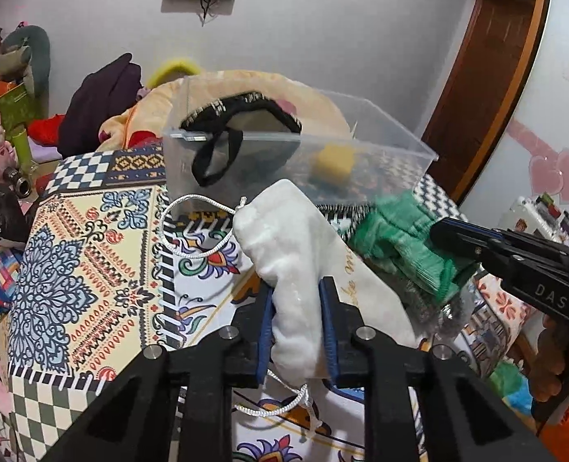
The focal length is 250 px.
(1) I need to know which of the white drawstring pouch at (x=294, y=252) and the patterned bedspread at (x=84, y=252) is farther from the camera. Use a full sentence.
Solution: Checking the white drawstring pouch at (x=294, y=252) against the patterned bedspread at (x=84, y=252), the farther from the camera turns out to be the patterned bedspread.
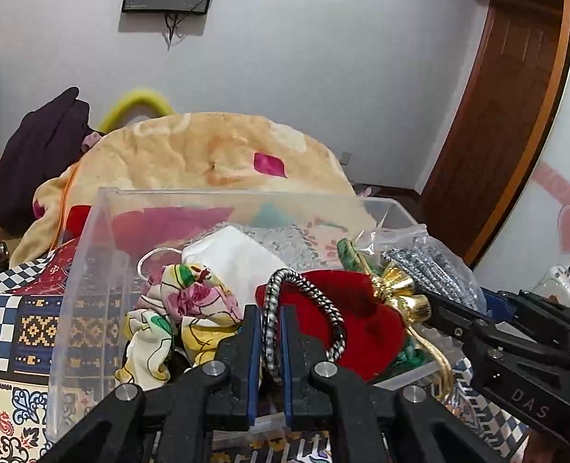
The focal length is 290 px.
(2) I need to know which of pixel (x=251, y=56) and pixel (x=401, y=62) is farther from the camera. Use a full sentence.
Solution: Checking pixel (x=251, y=56) against pixel (x=401, y=62), the farther from the camera turns out to be pixel (x=401, y=62).
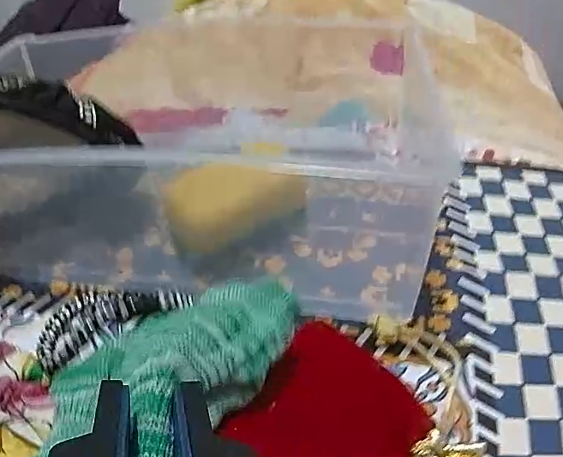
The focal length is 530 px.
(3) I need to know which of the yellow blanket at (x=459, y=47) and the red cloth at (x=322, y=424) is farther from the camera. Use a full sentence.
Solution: Checking the yellow blanket at (x=459, y=47) against the red cloth at (x=322, y=424), the farther from the camera turns out to be the yellow blanket.
